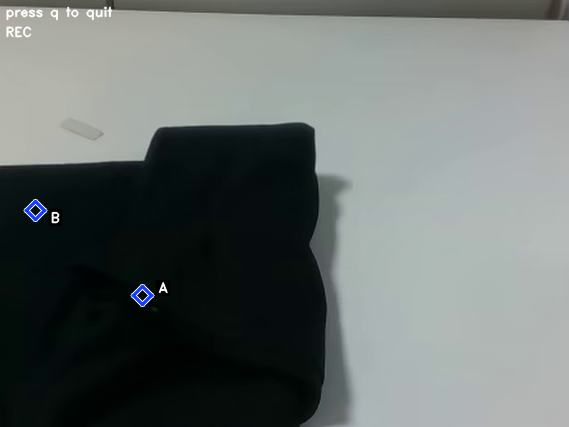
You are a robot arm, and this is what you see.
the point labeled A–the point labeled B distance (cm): 11
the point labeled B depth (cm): 50
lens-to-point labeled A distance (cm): 44
